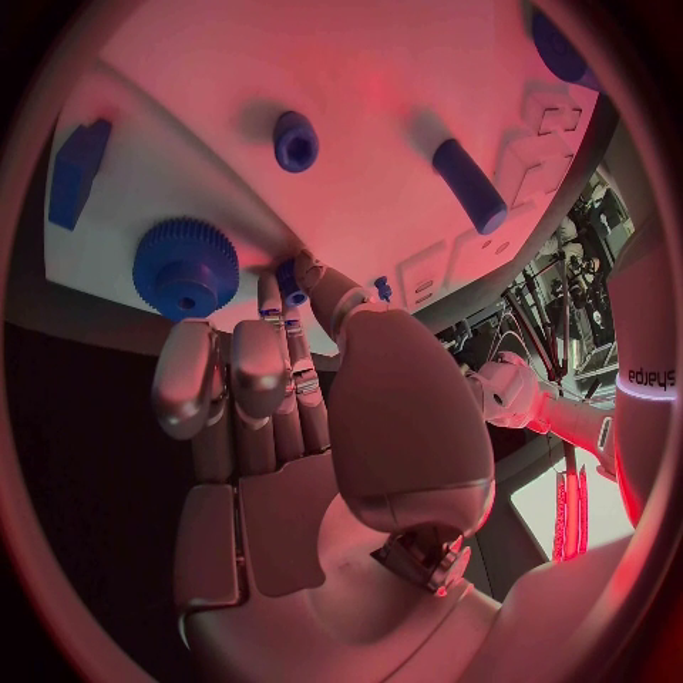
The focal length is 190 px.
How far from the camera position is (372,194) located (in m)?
0.086

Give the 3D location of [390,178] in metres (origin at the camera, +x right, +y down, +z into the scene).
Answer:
(0.027, -0.064, 0.079)

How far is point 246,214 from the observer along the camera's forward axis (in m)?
0.082

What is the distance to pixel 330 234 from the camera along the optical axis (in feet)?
0.347

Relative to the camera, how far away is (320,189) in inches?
2.97

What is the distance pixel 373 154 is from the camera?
0.216 ft

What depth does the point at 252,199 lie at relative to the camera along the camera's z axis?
3.01 inches

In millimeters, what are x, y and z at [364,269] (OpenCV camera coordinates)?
(25, -50, 162)

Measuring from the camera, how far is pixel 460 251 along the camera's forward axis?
167mm

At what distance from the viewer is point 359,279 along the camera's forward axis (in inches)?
6.80

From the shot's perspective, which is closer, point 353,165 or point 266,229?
point 353,165

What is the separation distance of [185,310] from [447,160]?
0.149 m

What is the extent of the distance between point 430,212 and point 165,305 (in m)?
0.171

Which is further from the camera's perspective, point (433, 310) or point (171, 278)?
point (433, 310)

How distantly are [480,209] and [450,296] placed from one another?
303 millimetres

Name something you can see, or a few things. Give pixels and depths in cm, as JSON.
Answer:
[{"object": "blue gear", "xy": [188, 265], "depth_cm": 7.6}]

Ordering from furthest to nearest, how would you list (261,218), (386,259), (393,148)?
(386,259)
(261,218)
(393,148)

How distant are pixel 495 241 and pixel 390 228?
0.517 feet
